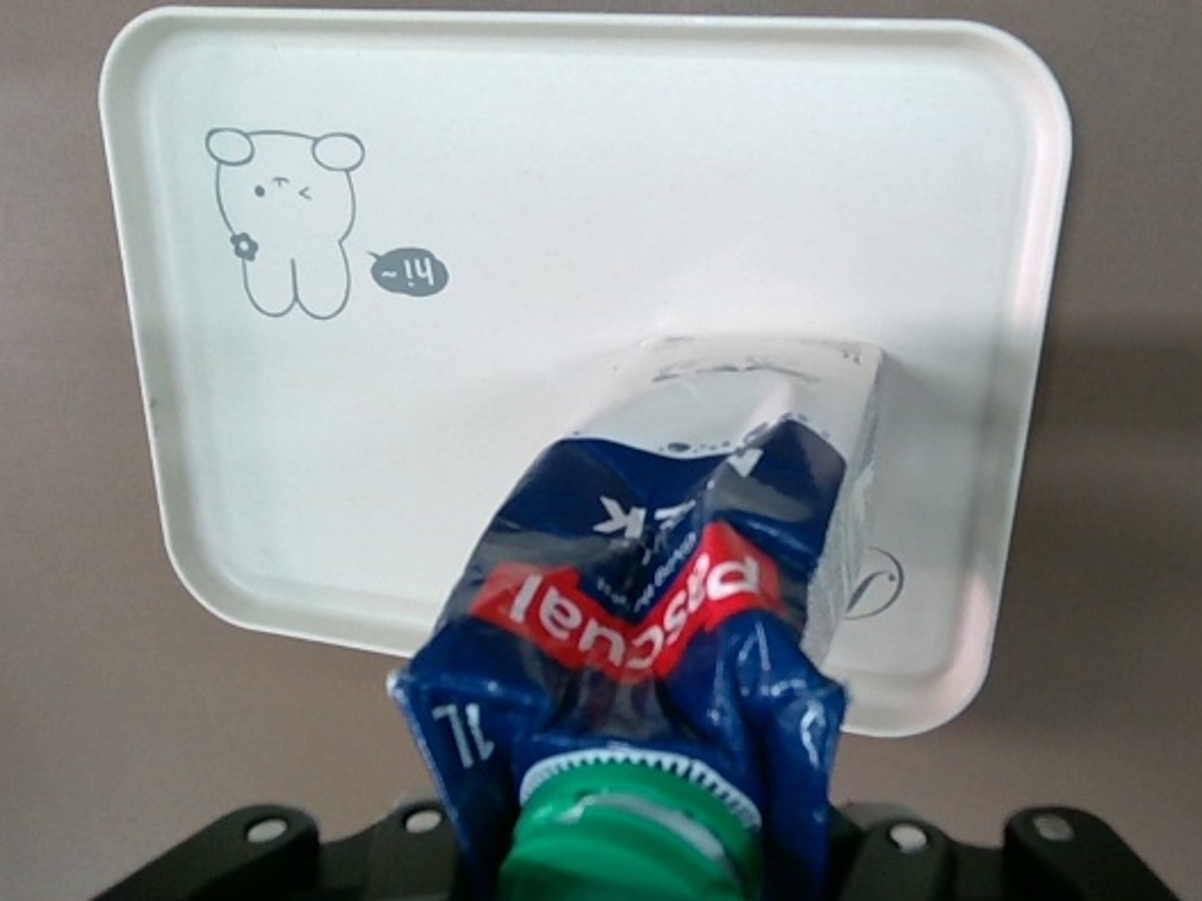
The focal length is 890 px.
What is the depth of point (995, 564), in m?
0.279
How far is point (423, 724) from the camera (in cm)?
11.2
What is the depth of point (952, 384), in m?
0.270
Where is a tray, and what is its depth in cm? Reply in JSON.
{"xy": [404, 226], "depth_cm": 29.4}
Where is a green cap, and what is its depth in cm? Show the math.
Pixel: (628, 874)
Endpoints: (500, 870), (760, 870)
Size in pixels = 760 - 500 = 260 px
Real size: about 3.1 cm
Depth = focal length * real size / size in pixels = 890 * 3.1 / 260 = 10.6 cm
